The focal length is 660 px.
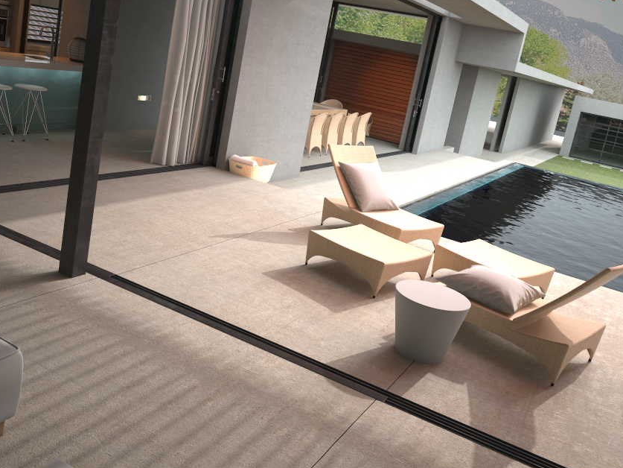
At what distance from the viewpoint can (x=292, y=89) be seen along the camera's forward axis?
30.8ft

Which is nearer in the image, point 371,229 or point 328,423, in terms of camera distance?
point 328,423

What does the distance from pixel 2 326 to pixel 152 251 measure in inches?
65.6

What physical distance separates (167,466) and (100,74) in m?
2.35

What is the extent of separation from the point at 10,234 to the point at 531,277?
408 centimetres

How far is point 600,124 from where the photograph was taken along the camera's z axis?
29524mm

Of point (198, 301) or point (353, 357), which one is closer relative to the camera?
point (353, 357)

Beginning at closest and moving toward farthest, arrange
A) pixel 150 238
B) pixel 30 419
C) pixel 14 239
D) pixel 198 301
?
1. pixel 30 419
2. pixel 198 301
3. pixel 14 239
4. pixel 150 238

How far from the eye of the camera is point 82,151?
4.04m

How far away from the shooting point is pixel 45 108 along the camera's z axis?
8.47 meters

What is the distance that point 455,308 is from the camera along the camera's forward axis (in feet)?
13.2

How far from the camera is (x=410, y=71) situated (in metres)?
20.0

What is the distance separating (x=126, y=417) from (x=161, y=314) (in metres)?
1.10

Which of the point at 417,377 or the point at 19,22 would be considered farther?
the point at 19,22

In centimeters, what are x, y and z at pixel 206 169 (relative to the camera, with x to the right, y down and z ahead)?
(-133, -81, 824)

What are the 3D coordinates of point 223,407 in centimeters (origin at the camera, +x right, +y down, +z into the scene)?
(-42, 82, 320)

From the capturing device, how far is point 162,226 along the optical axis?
571cm

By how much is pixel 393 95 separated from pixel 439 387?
57.1ft

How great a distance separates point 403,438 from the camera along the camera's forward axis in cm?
326

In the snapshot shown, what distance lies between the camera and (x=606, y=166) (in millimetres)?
29239

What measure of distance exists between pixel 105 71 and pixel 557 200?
36.3ft

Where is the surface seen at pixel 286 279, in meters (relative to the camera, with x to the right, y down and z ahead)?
(-0.19, 0.35, 5.05)

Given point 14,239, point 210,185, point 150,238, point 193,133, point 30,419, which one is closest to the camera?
point 30,419
